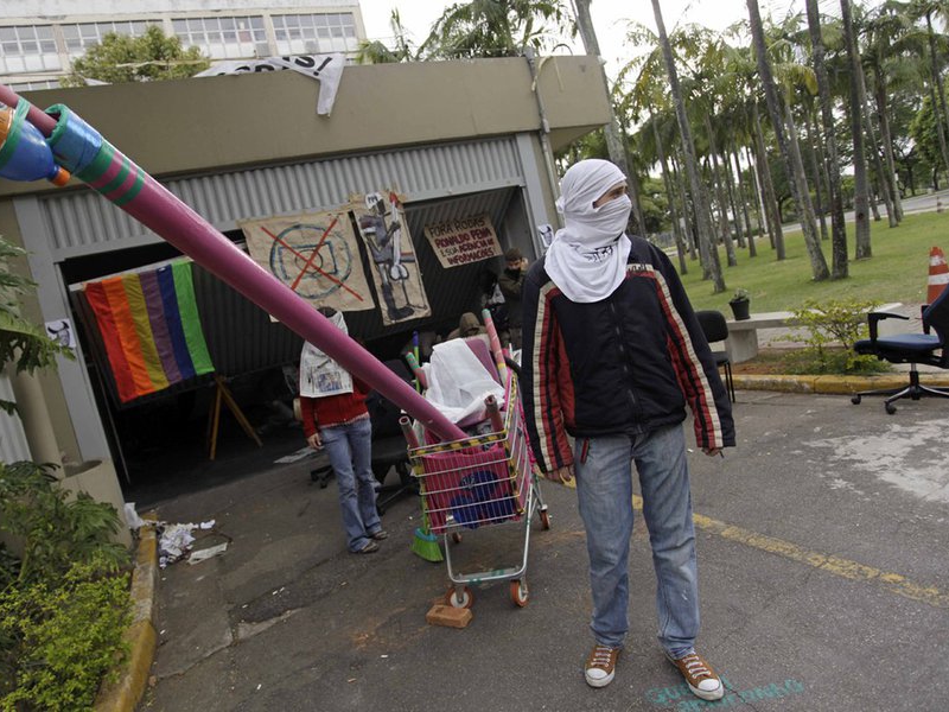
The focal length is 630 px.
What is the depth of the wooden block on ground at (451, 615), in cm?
346.3
